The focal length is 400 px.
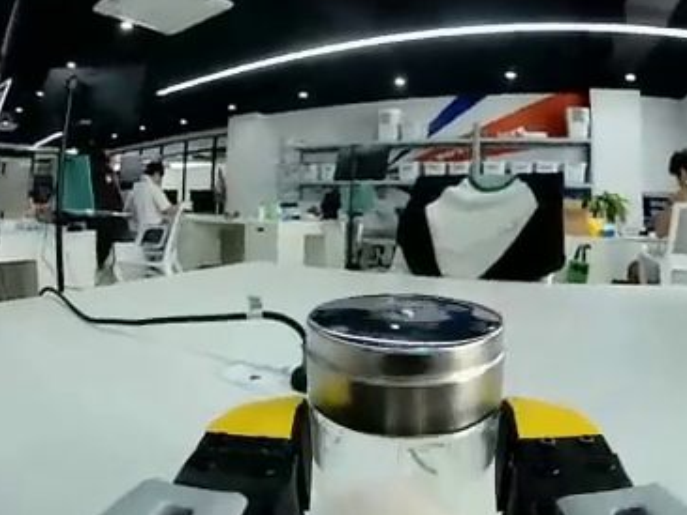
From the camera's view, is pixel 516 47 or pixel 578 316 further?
pixel 516 47

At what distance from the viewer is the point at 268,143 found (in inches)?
222.02

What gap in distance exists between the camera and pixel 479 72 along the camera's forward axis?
4622mm

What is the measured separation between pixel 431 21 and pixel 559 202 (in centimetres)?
363.3

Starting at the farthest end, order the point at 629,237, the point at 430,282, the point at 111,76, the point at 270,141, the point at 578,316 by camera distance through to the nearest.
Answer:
the point at 270,141 > the point at 629,237 > the point at 111,76 > the point at 430,282 > the point at 578,316

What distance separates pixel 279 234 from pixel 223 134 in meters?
3.097

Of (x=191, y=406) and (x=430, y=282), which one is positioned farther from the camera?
(x=430, y=282)

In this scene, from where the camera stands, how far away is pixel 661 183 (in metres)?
3.473

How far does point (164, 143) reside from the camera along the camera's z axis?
5.719m

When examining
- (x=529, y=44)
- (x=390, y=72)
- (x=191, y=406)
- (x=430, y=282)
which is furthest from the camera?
(x=390, y=72)

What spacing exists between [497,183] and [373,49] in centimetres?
420.7

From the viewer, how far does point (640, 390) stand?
0.251 meters

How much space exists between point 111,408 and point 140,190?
13.662 ft

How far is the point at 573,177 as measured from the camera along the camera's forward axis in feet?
13.135

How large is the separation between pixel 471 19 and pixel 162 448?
14.092 ft

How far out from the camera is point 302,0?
327.1 cm

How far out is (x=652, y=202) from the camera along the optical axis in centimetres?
220.9

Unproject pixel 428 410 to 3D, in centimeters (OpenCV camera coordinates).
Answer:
(1.8, 3.4, 8.1)

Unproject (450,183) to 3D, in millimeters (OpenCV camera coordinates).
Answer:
(290, -202, 1038)

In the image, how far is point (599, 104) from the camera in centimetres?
383.7

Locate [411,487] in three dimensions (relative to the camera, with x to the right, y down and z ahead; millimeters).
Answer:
(14, 57, 85)

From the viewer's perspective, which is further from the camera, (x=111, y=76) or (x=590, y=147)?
(x=590, y=147)

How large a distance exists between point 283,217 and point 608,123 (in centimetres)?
396.8
